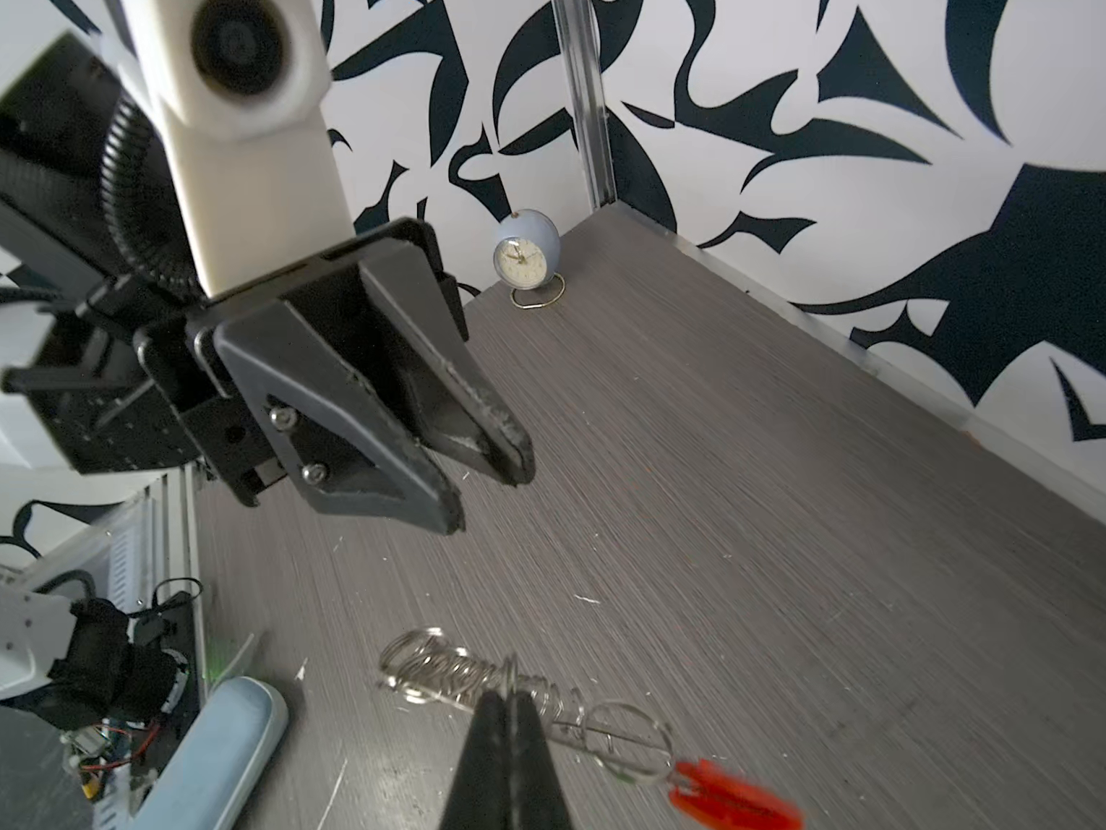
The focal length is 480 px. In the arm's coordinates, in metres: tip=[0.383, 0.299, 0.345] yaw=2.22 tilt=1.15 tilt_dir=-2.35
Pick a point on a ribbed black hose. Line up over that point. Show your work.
Ribbed black hose: pixel (158, 261)
Going straight down, the gripper lands at: (647, 801)
Error right in the image ≈ -0.117 m
Error up in the image ≈ 0.137 m
Image right, in the arm's axes = (cos(yaw), sin(yaw)) = (cos(2.22), sin(2.22)) = (-0.605, 0.797)
Image up, in the arm's axes = (-sin(yaw), cos(yaw)) = (-0.797, -0.605)
Move = error right × image right + error up × image up = -0.117 × (-0.605, 0.797) + 0.137 × (-0.797, -0.605) = (-0.038, -0.176) m
Target = tip + move = (0.383, 0.299) + (-0.038, -0.176) = (0.345, 0.123) m
Length of the move = √((-0.038)² + (-0.176)²) = 0.180 m
Lined up to begin with (within 0.02 m)? 0.180 ≥ 0.02, so no
